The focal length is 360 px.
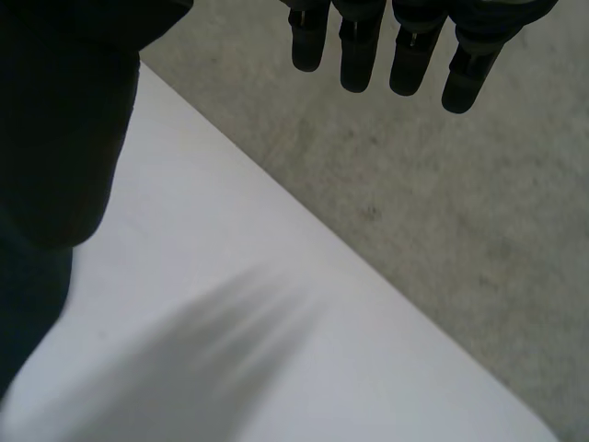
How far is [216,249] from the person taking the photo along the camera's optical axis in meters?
0.455

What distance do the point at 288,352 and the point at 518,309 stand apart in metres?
0.382

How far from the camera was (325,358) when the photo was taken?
415 mm

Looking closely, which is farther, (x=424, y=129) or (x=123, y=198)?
(x=424, y=129)

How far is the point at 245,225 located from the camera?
525mm

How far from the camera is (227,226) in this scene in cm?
50.1

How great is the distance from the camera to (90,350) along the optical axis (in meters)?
0.290

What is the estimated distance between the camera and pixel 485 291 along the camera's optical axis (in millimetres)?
563

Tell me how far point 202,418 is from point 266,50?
23.09 inches

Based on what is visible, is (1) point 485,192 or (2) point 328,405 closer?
(2) point 328,405

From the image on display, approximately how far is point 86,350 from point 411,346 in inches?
16.51

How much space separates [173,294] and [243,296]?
83 millimetres

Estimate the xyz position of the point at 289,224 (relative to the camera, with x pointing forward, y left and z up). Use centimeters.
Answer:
(59.0, 0.3, -1.0)

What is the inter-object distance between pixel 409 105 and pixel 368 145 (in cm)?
8.7

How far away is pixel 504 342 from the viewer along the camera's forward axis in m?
0.564

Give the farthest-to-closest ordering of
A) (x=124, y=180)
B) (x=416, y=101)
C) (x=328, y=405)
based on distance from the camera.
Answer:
1. (x=416, y=101)
2. (x=124, y=180)
3. (x=328, y=405)

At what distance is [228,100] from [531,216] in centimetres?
54.9

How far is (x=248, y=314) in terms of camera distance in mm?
403

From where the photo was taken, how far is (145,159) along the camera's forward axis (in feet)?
1.718

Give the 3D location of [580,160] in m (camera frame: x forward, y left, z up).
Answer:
(0.482, -0.388, 0.077)

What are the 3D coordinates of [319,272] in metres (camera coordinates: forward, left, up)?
(0.538, -0.042, -0.080)

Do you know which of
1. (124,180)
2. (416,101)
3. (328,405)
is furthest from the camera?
(416,101)
